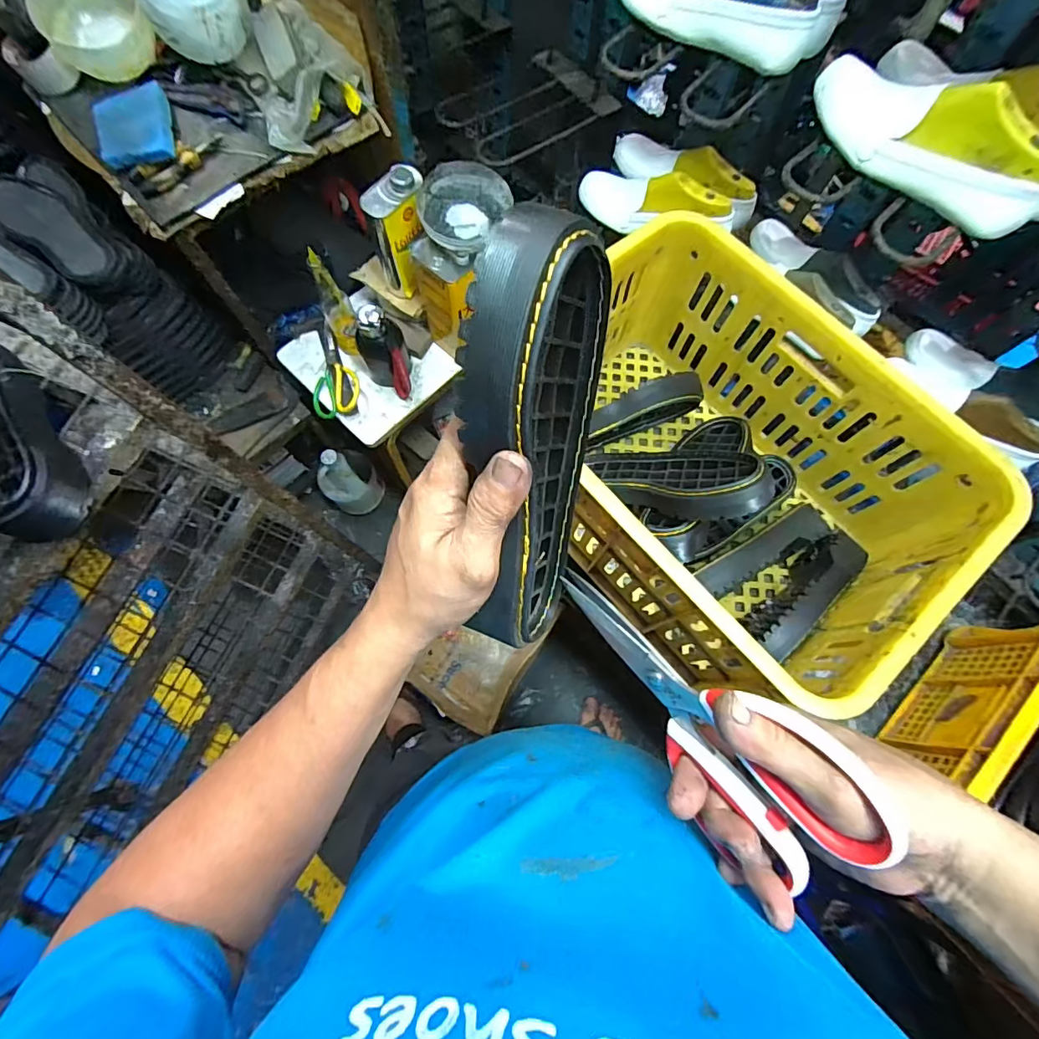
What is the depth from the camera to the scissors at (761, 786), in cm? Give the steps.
Edges: (565, 569), (809, 862)
Physical size parallel to the image plane ≈ 22.9 cm
Size in pixels = sqrt((809 - 565)^2 + (862 - 569)^2) = 381 px
Focal length ≈ 490 px
Distance from the camera = focal length * physical size / size in pixels = 490 * 22.9 / 381 = 29.5 cm
